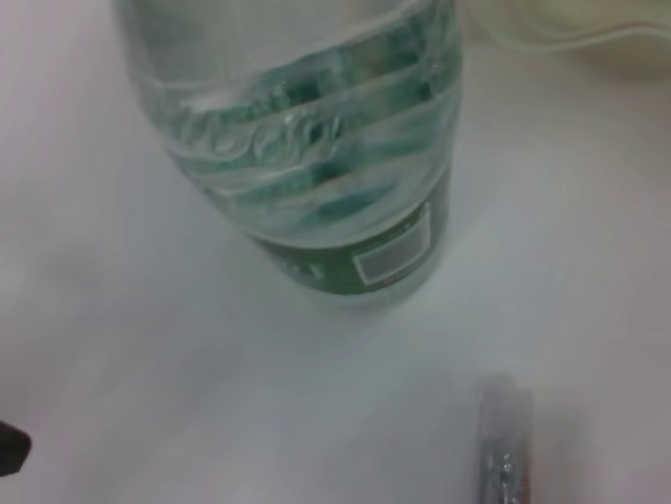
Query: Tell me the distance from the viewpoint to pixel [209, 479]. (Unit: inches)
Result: 7.9 in or so.
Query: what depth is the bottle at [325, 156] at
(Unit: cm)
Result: I'd say 10.3 cm.
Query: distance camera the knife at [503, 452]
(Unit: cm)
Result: 19.2 cm, roughly.
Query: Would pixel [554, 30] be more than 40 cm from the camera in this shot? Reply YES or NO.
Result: NO
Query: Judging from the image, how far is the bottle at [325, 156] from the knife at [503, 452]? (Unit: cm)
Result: My estimate is 12.7 cm.
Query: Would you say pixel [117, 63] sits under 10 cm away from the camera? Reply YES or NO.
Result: NO
